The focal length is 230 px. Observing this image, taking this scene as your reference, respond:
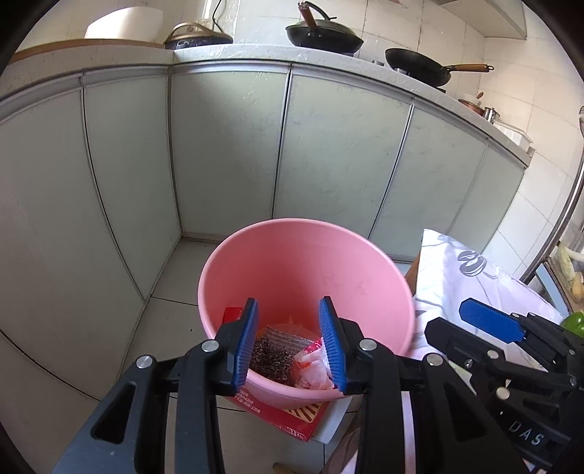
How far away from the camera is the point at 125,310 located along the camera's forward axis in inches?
19.50

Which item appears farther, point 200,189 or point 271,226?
point 200,189

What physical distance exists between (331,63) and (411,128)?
334 millimetres

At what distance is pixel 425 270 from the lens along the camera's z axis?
0.281m

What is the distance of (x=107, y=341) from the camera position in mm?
395

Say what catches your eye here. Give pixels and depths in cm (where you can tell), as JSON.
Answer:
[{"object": "steel wool scrubber", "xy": [272, 356], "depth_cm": 27.7}, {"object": "red flat package", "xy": [292, 416], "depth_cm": 29.6}, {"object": "pink bucket", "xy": [302, 255], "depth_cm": 32.2}, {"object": "green pepper", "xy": [573, 322]}]

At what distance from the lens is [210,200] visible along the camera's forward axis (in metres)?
0.785

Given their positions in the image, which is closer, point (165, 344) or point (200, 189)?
point (165, 344)

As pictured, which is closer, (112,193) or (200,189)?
(112,193)

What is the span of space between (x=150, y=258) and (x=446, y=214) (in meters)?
1.161

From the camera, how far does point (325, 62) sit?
0.466 meters

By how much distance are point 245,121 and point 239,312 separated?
0.575 meters

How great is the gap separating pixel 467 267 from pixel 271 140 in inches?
24.44

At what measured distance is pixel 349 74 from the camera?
0.494 m

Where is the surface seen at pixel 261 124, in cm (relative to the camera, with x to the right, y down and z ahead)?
(-8.8, -37.7, 60.9)

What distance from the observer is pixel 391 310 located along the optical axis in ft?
0.782

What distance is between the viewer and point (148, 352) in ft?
1.762

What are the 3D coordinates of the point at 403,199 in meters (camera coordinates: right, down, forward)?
(0.432, -0.184, 0.768)
